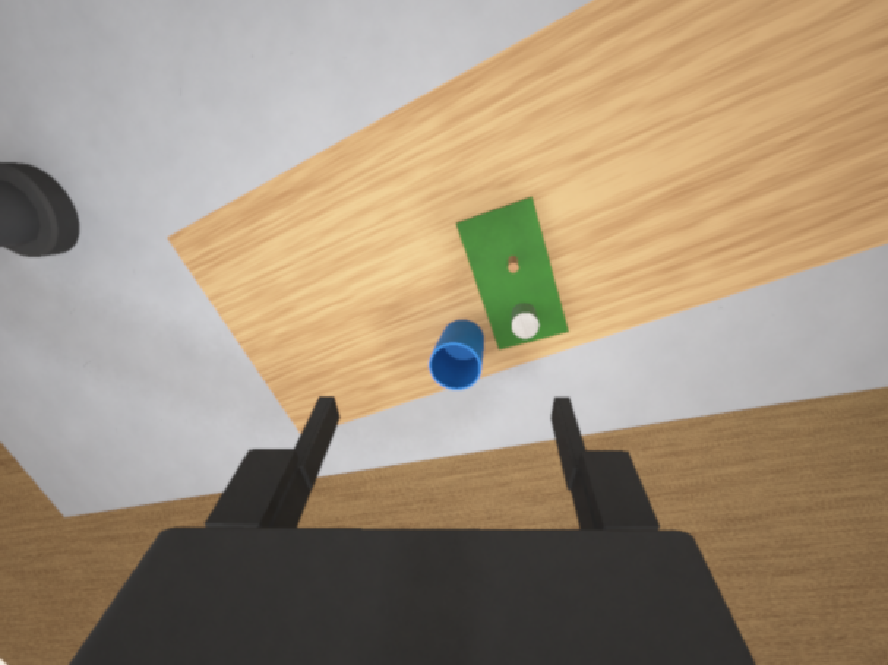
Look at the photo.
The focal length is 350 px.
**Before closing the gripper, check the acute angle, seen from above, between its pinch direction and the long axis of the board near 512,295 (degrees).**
71

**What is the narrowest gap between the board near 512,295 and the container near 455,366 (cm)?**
1

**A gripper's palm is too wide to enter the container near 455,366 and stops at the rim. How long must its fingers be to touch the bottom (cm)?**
5

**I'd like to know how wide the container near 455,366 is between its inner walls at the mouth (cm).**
4

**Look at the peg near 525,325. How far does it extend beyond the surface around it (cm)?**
3

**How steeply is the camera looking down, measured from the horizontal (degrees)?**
65

